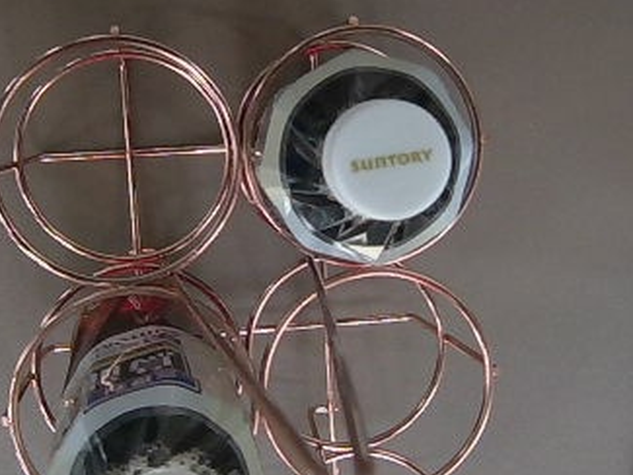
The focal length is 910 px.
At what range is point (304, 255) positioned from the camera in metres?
0.443

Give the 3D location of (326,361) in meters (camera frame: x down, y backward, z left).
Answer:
(0.062, -0.454, -0.005)

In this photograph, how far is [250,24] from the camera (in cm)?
41.5

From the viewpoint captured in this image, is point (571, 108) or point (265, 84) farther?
point (571, 108)

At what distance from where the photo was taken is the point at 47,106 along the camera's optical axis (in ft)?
1.338

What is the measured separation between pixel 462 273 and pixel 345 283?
2.36 inches

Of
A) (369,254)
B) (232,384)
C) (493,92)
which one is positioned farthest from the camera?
(493,92)

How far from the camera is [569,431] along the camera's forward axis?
48.7 cm

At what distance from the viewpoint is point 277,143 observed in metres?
0.270

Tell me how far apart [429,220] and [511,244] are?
0.692 ft

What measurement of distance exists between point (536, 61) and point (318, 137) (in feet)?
0.736

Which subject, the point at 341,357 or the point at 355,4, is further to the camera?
the point at 341,357

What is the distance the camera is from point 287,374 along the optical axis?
0.454 meters

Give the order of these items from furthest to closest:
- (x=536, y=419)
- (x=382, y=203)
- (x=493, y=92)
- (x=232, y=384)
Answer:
(x=536, y=419), (x=493, y=92), (x=232, y=384), (x=382, y=203)

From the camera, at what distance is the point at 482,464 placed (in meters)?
0.483

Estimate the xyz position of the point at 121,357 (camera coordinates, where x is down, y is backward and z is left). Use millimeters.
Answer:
(39, -293, 63)

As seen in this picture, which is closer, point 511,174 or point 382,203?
point 382,203

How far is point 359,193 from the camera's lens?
0.238 m

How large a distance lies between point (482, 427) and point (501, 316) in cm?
5.9

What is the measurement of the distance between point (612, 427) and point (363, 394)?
13.9cm

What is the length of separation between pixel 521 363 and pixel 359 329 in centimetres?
8.9

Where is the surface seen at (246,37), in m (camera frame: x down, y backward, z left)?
(-0.093, -0.416, 0.032)

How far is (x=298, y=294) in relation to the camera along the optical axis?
446mm
